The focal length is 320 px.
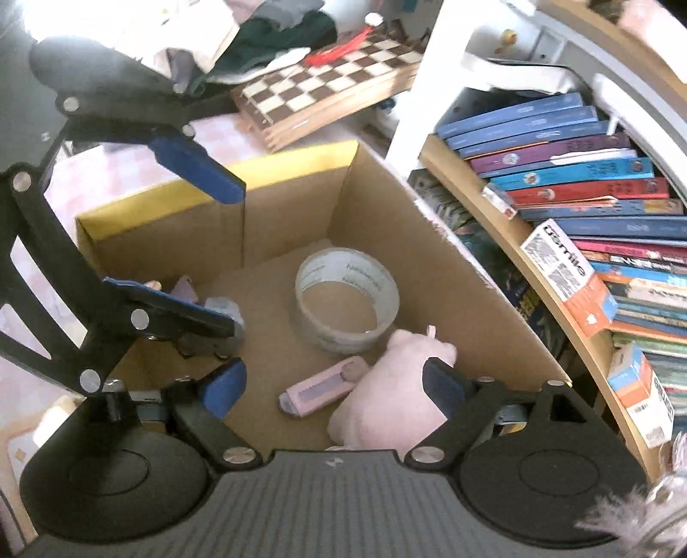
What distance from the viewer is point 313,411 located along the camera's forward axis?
0.218 m

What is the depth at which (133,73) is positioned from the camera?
103mm

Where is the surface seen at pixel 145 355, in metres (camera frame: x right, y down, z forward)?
(-0.147, 0.055, 0.219)

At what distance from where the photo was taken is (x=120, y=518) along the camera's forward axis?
31 millimetres

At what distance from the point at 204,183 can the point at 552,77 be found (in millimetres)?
359

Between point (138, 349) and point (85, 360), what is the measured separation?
0.507 ft

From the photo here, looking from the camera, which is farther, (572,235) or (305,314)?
(572,235)

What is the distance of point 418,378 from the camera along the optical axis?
18.8 cm

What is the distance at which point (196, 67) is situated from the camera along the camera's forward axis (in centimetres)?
37.8

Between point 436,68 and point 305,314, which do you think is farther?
point 436,68

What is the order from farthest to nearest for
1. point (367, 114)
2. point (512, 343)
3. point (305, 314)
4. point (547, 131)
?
1. point (367, 114)
2. point (547, 131)
3. point (305, 314)
4. point (512, 343)

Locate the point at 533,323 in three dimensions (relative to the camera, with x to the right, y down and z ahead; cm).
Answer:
(30.5, 5.7, 41.7)

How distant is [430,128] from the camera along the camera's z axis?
37.6cm

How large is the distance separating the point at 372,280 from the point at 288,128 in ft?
0.769

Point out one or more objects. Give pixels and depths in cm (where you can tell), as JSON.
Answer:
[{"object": "bookshelf", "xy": [579, 192], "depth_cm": 28.7}, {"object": "chessboard", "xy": [326, 90], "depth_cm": 36.5}, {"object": "pink plush pig", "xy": [395, 398], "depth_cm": 18.0}, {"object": "small toy car", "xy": [237, 321]}, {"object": "pink utility knife", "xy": [321, 389], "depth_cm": 22.5}, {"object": "tape roll", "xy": [347, 300], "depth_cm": 28.9}]

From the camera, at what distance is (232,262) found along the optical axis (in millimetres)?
269

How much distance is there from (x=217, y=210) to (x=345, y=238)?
12.7 centimetres

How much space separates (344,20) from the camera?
0.547 meters
